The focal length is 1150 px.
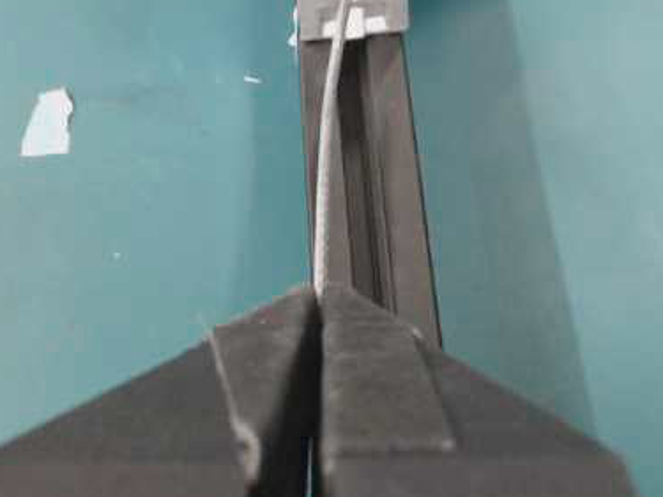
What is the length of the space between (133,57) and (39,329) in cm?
7.3

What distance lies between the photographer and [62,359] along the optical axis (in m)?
0.223

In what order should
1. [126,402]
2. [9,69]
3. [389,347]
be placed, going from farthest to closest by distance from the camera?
[9,69]
[389,347]
[126,402]

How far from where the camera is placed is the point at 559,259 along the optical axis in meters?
0.228

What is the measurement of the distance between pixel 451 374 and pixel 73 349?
132 millimetres

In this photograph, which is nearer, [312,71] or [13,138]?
[312,71]

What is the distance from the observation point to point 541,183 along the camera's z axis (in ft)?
0.784

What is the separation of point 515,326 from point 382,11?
6.4cm

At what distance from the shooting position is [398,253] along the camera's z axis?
18.7cm

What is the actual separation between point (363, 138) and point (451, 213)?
0.124 feet

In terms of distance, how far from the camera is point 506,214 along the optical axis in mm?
235

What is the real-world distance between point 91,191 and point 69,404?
0.050 m

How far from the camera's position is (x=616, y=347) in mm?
216

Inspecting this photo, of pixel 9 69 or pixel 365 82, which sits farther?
pixel 9 69

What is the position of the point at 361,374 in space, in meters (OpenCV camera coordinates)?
(0.003, 0.012, 0.107)

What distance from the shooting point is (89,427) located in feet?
0.288

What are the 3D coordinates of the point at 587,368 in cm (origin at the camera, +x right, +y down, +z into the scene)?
(4.8, 2.3, 21.4)

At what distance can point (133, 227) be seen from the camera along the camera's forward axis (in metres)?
0.239

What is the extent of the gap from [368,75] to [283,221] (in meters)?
0.041

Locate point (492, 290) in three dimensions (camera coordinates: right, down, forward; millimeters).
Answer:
(32, 8, 225)

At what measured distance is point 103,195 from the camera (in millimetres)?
245

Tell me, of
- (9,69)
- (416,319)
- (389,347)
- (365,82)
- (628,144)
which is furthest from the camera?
(9,69)

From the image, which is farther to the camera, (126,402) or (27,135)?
(27,135)
